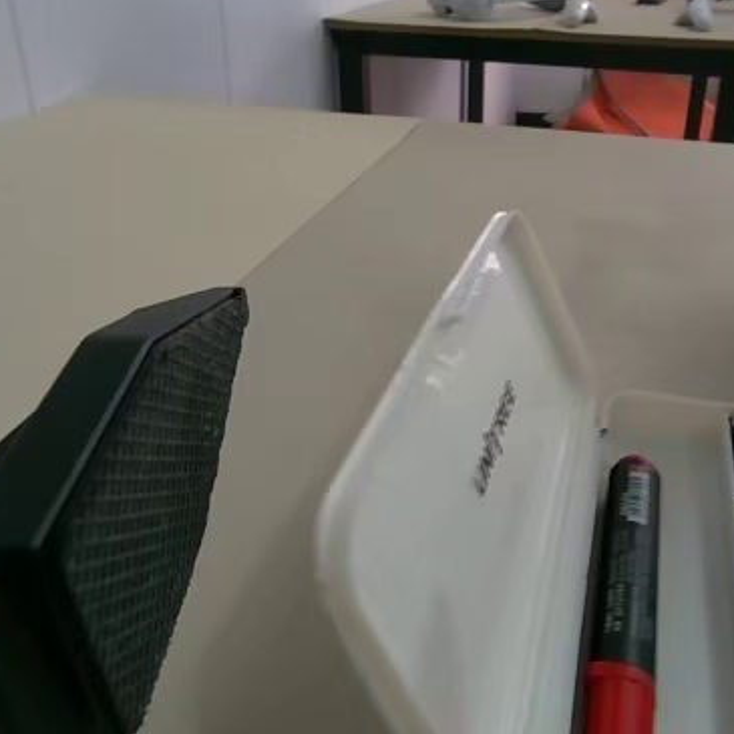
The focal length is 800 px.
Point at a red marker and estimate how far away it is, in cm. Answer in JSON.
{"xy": [622, 670], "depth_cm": 20.7}
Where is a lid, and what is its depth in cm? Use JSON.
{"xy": [461, 503], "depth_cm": 20.6}
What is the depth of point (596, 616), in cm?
22.6
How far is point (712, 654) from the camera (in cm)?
23.0
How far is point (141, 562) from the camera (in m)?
0.07
